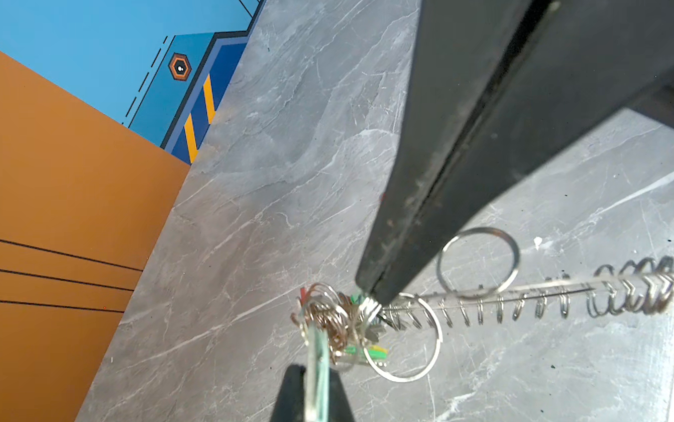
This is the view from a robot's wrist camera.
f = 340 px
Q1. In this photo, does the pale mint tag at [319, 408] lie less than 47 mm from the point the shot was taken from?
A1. No

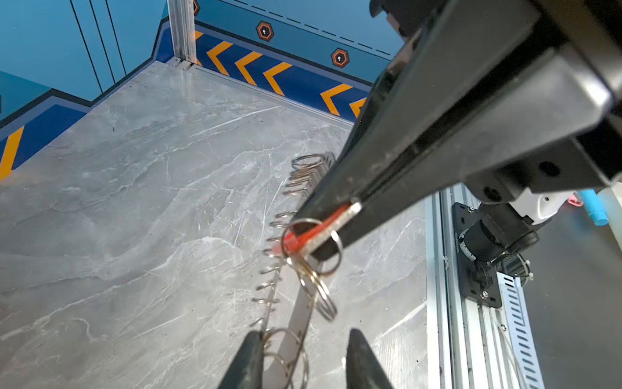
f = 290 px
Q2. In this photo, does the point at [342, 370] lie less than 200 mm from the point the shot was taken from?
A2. No

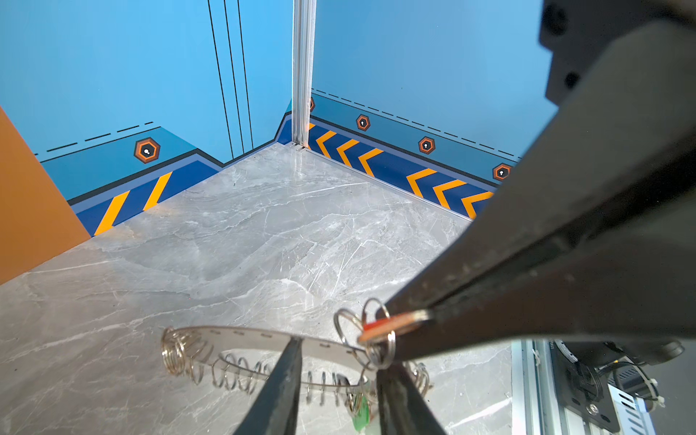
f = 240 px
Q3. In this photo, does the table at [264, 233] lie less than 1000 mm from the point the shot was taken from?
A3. Yes

